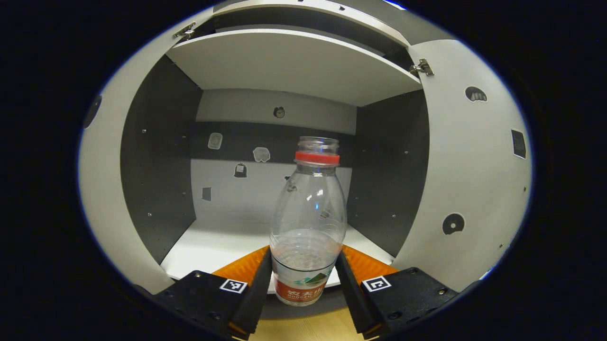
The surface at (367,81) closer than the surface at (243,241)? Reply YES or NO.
YES

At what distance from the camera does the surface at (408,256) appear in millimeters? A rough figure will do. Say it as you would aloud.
Two hundred one millimetres

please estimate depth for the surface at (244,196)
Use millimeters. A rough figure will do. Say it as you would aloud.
Three hundred ninety-nine millimetres

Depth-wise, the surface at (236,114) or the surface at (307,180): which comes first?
The surface at (307,180)

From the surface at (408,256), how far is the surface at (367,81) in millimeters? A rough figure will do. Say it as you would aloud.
Four hundred twenty-two millimetres

